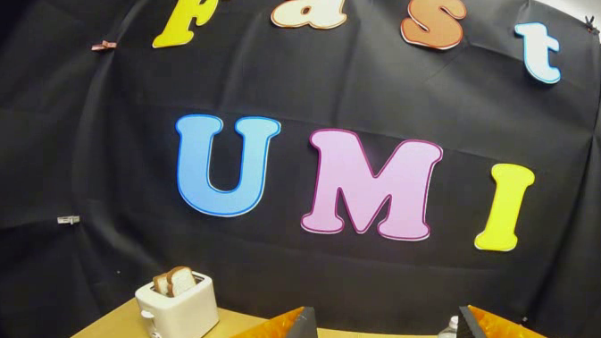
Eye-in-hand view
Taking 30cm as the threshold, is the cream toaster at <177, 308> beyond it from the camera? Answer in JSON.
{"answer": true}
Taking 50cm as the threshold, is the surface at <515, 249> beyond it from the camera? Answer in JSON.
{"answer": true}
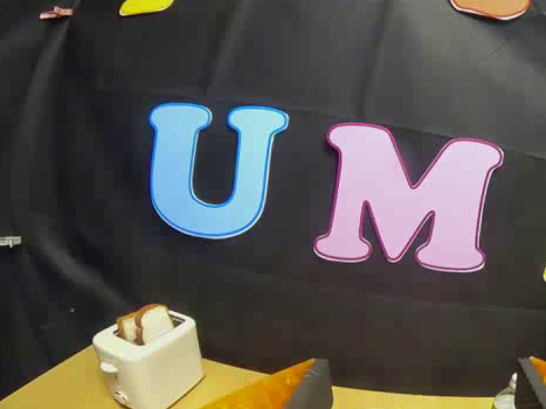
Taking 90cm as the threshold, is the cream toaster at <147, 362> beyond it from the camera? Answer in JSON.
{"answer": false}
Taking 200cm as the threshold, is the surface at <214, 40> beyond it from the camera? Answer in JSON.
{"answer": false}
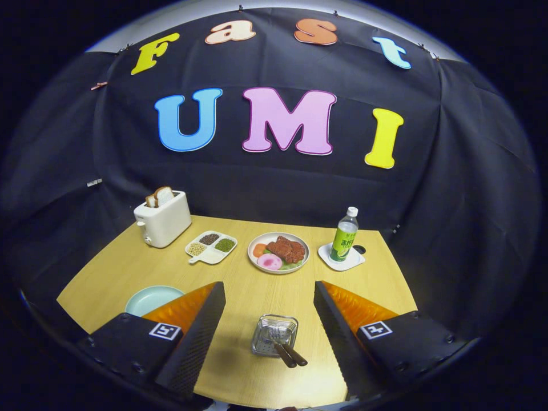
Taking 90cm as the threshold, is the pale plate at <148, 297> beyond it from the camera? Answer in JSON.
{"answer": false}
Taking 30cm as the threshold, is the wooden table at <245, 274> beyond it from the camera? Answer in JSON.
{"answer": true}
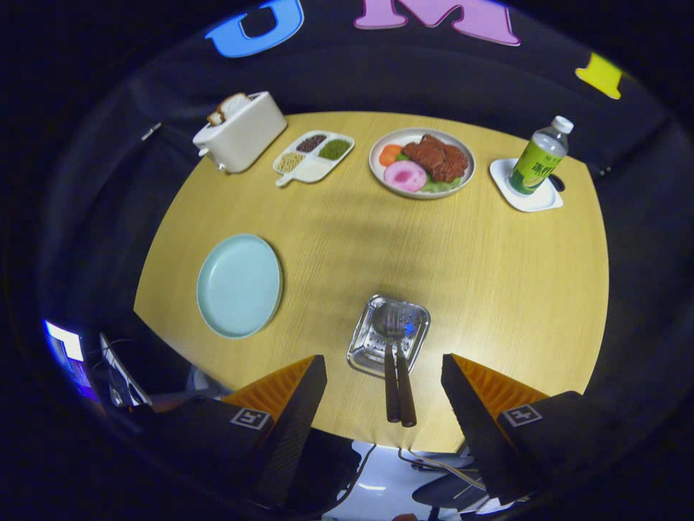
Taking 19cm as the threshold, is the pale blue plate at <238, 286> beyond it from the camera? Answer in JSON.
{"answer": true}
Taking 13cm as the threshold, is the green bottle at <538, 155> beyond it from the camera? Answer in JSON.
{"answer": true}
